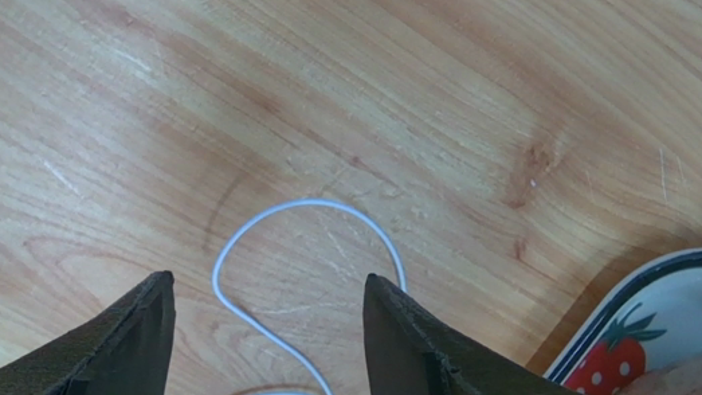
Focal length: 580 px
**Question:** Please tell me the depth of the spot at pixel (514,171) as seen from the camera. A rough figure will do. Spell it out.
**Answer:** twenty-three centimetres

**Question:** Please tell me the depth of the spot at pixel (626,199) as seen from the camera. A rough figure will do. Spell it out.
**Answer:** twenty-four centimetres

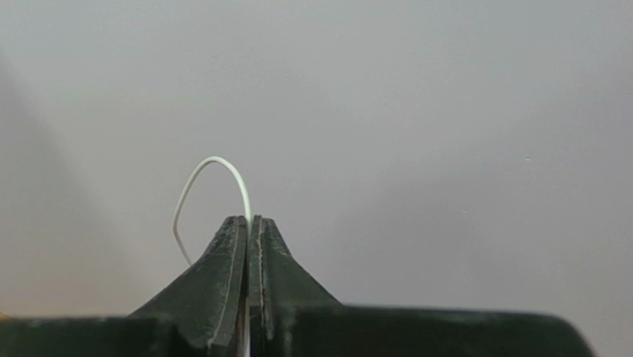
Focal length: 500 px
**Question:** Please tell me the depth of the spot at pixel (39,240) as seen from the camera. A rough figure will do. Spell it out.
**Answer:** sixty-one centimetres

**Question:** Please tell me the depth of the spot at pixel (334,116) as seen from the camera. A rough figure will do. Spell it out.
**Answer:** thirty-seven centimetres

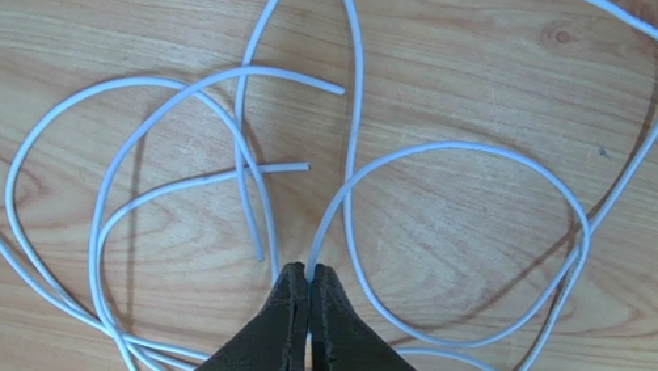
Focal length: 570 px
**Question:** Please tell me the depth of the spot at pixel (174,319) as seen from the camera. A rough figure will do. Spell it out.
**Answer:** seventeen centimetres

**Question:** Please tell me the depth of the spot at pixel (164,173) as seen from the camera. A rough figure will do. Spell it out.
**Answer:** fifteen centimetres

